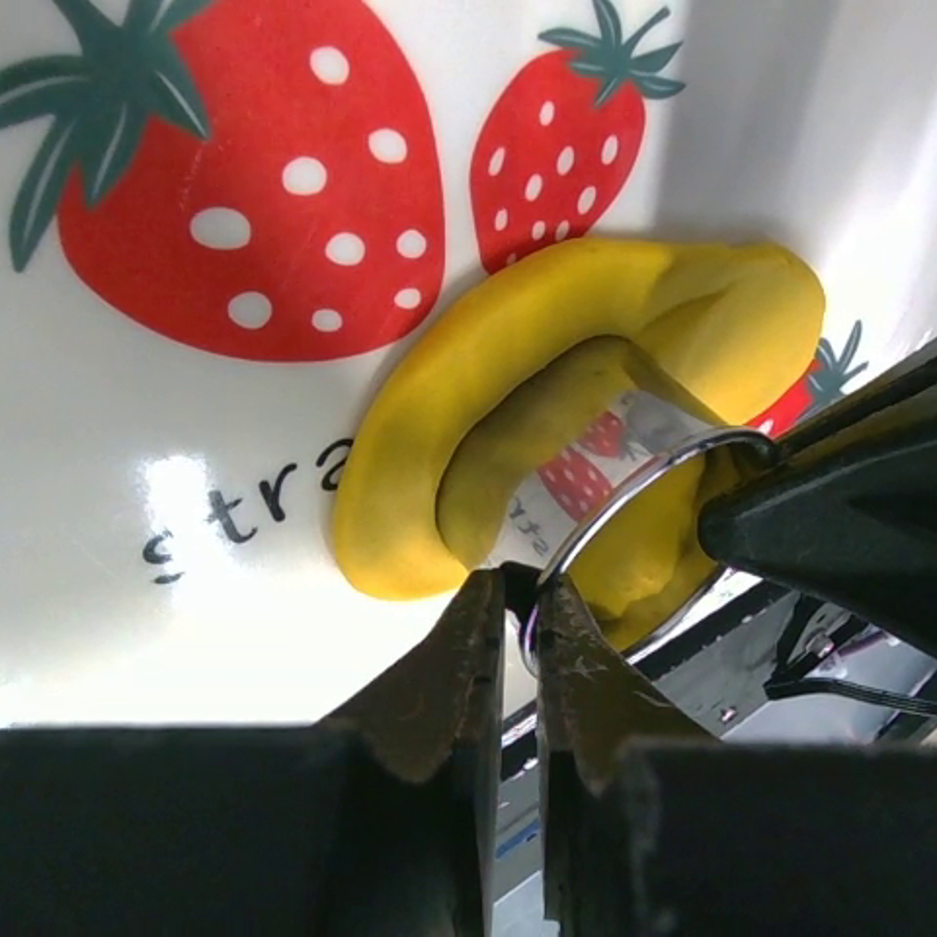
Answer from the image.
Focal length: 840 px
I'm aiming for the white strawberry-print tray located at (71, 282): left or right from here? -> left
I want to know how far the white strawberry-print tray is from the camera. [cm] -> 9.4
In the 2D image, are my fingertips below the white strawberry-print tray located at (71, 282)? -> yes
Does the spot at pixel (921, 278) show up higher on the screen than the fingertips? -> yes
